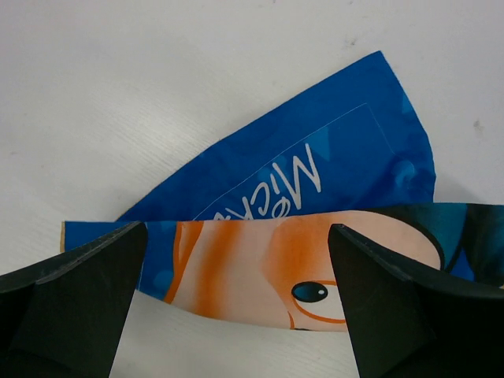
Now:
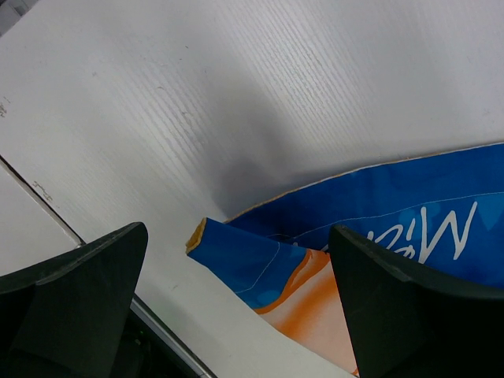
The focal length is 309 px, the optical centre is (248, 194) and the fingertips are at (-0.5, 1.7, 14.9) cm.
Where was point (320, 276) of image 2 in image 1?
[203, 242]
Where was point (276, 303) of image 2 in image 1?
[175, 284]
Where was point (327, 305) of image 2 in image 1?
[229, 271]
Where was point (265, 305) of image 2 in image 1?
[167, 290]
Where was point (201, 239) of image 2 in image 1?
[65, 241]
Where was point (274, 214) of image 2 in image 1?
[152, 211]
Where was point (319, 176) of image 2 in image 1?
[176, 169]
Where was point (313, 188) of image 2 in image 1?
[174, 178]
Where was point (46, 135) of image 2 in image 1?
out of view
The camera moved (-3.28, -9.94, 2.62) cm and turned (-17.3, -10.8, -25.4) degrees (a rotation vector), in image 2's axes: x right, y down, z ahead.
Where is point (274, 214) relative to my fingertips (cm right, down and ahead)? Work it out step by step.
Match in image 1: (152, 211)
Lens distortion: small
Without the rotation = (152, 211) rotated by (17.3, 10.8, 25.4) degrees = (231, 89)
Disparity in y = 89 - 214 = -125 px
Pixels from centre = 89 - 194 = -105 px
Depth = (focal length * move down - pixels from centre * move ahead) / disparity = (309 * (-9.94) - (-105) * 2.62) / (-125) = (-3071.46 - (-275.1)) / (-125) = -2796.36 / (-125) = 22.4 cm
Right of the camera = (x - centre x) * depth / focal length = (274 - 248) * 22.4 / 309 = 1.9 cm
Down from the camera = (y - centre y) * depth / focal length = (214 - 194) * 22.4 / 309 = 1.4 cm
From the fingertips = (right, down, depth) - fingertips = (1.9, 1.4, 22.4) - (-0.5, 1.7, 14.9) = (2.4, -0.3, 7.5) cm
Is that point where the fingertips would close? no
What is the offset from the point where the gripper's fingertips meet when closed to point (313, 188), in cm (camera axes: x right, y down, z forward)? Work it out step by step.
Match in image 1: (174, 178)
Lens distortion: small
Without the rotation = (174, 178) rotated by (17.3, 10.8, 25.4) degrees = (265, 65)
Disparity in y = 65 - 188 = -123 px
Pixels from centre = 65 - 194 = -129 px
Depth = (focal length * move down - pixels from centre * move ahead) / disparity = (309 * (-9.94) - (-129) * 2.62) / (-123) = (-3071.46 - (-337.98)) / (-123) = -2733.48 / (-123) = 22.2 cm
Right of the camera = (x - centre x) * depth / focal length = (313 - 248) * 22.2 / 309 = 4.7 cm
Down from the camera = (y - centre y) * depth / focal length = (188 - 194) * 22.2 / 309 = -0.4 cm
From the fingertips = (right, down, depth) - fingertips = (4.7, -0.4, 22.2) - (-0.5, 1.7, 14.9) = (5.2, -2.1, 7.3) cm
Is that point where the fingertips would close? no
